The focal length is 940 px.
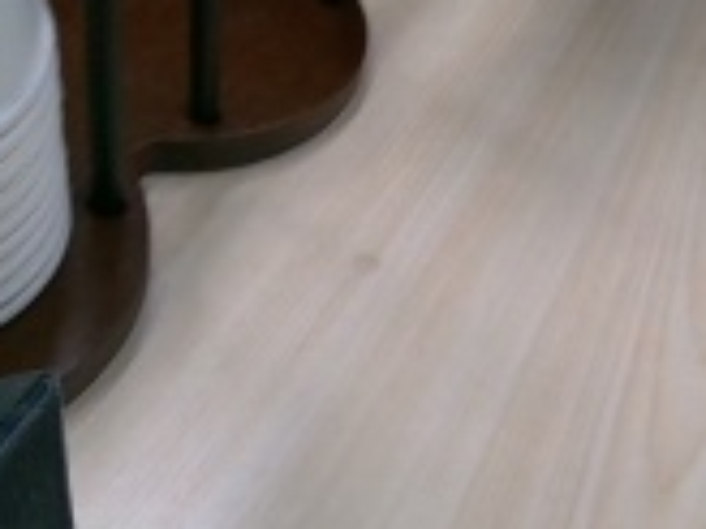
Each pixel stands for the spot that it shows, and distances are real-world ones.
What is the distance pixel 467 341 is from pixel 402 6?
0.128 meters

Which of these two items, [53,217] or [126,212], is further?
[126,212]

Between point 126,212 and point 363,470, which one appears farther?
point 126,212

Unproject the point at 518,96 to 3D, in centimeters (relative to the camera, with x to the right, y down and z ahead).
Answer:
(4.7, -4.7, 27.3)

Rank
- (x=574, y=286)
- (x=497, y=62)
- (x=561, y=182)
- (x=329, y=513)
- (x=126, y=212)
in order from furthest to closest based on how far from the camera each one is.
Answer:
(x=497, y=62), (x=561, y=182), (x=574, y=286), (x=126, y=212), (x=329, y=513)

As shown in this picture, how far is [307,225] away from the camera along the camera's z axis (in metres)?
0.224

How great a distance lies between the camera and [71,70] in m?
0.231

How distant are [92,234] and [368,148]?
0.264 ft

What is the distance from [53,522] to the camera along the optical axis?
0.304 feet

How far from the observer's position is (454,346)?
0.206 meters

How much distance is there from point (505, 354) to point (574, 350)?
1.7 cm

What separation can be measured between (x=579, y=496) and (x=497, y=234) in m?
0.073

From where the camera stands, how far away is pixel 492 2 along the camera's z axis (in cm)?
30.4

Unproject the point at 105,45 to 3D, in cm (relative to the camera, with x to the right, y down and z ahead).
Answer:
(-4.5, -3.9, 17.2)

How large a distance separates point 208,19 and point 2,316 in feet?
0.254

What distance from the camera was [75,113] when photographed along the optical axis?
221 millimetres

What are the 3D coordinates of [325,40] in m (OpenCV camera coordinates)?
(-0.008, -0.059, 0.257)

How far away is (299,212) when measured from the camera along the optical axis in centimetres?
22.7

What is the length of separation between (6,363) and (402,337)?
0.083 meters

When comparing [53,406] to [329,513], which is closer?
[53,406]

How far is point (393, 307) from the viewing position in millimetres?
211

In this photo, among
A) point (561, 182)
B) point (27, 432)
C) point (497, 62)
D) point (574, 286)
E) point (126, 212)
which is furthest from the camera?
point (497, 62)

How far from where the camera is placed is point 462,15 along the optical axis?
296 millimetres
